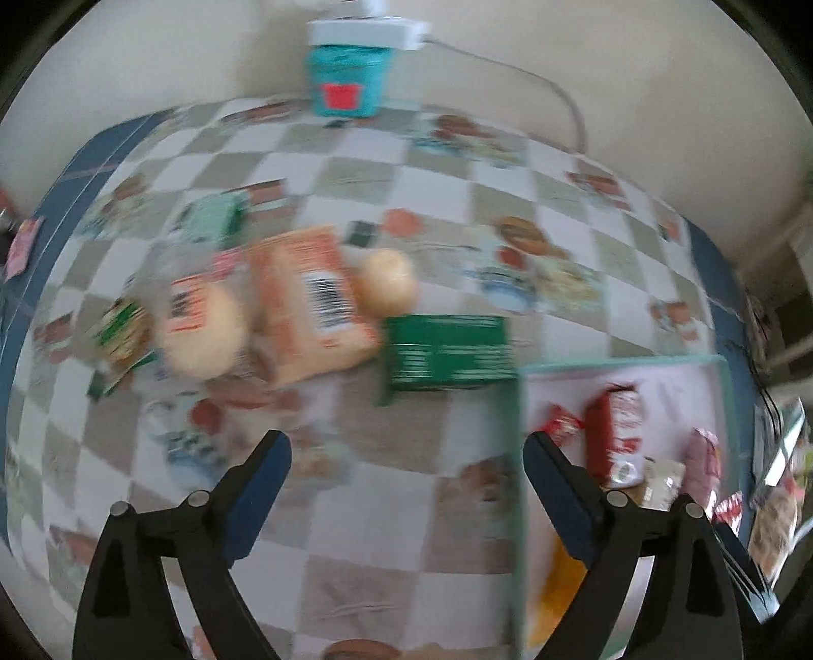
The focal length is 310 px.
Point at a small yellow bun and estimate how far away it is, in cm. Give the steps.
Pixel: (387, 285)
Endpoints: (357, 287), (416, 278)
Apparent span = √((416 − 357)² + (287 − 278)²) = 60 px
Physical span ≈ 3.5 cm
Distance from the camera = focal length × physical span / apparent span = 310 × 3.5 / 60 = 18.1 cm
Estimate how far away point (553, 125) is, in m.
0.293
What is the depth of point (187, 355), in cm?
13.4
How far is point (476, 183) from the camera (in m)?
0.255
